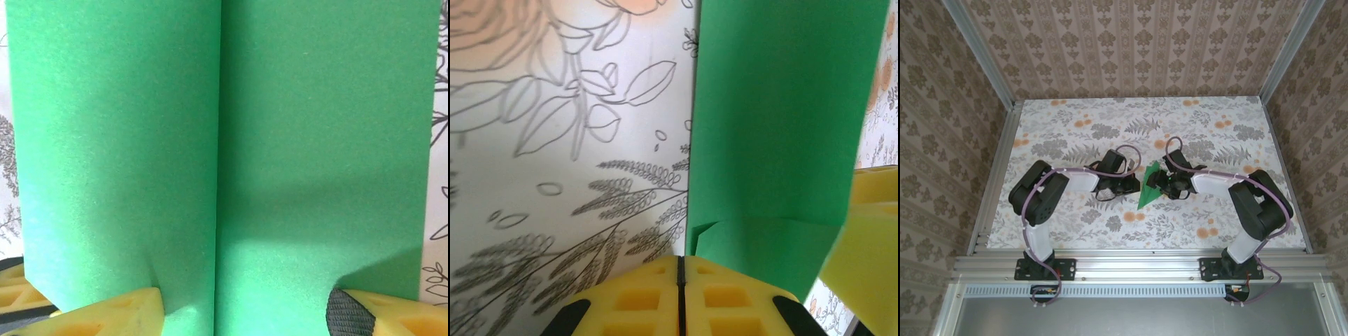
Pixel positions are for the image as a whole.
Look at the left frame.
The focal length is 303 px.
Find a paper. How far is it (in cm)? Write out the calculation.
Position in the image: (309, 155)
Opposite edges: (20, 185), (425, 185)
Span in the image = 425 - 20 = 405 px
Physical span ≈ 10.5 cm
Depth = focal length * physical span / span in the image = 303 * 10.5 / 405 = 7.9 cm
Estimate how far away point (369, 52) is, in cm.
6.5
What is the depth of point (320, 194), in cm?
8.0
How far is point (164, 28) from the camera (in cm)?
6.8
